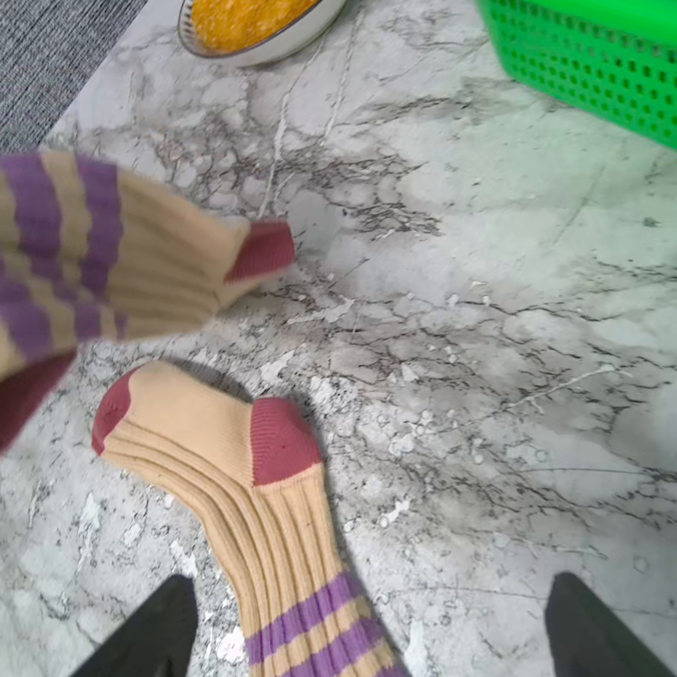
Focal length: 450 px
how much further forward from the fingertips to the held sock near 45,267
0.08 metres
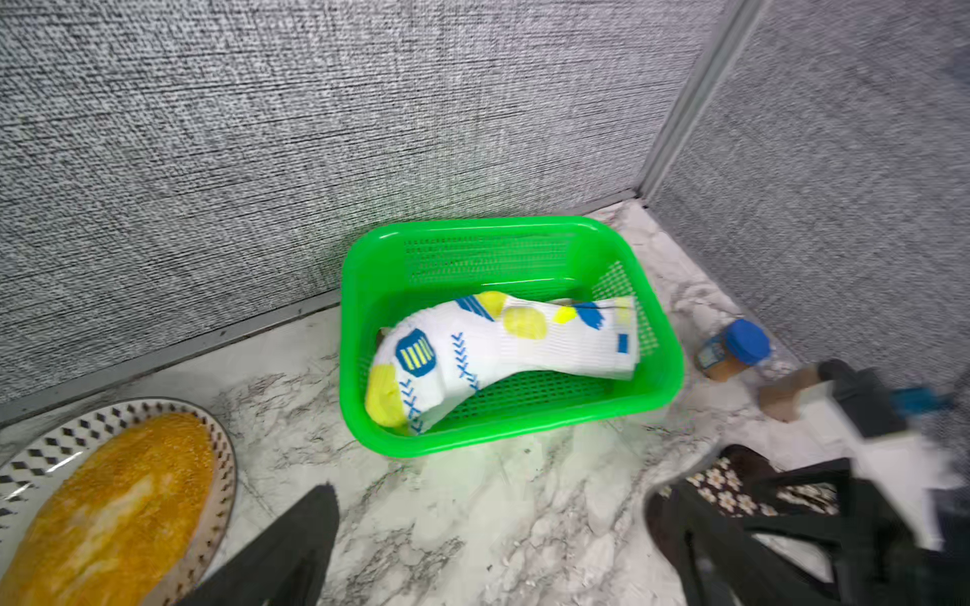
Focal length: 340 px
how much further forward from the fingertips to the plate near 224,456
0.17 metres
